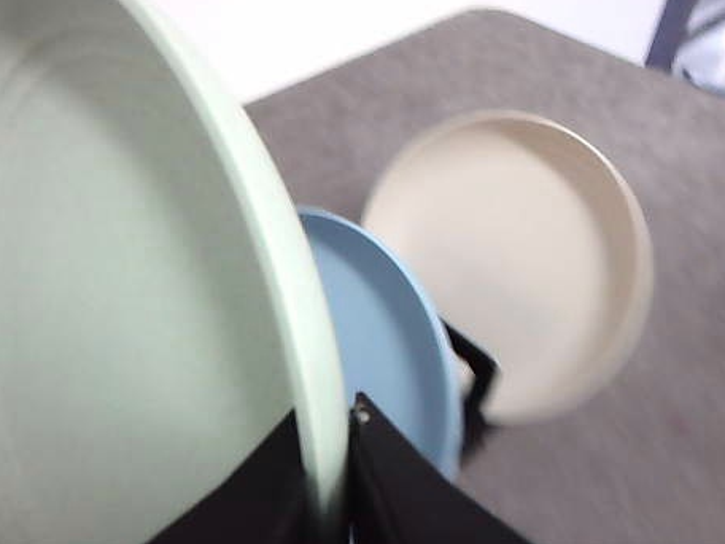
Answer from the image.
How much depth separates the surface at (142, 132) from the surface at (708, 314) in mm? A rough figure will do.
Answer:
I'd say 437 mm.
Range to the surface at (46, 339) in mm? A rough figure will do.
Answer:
The depth is 200 mm.
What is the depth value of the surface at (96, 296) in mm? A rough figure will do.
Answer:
Roughly 186 mm.
